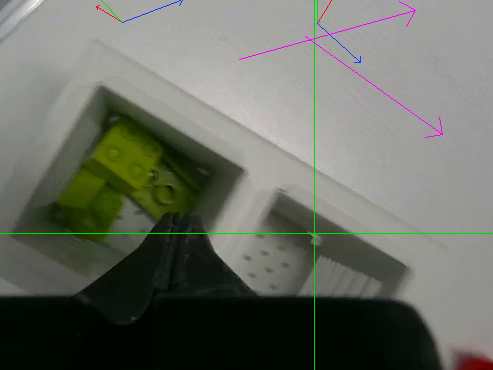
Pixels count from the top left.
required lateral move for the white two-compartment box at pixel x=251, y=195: right
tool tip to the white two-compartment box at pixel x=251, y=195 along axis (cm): 3.3
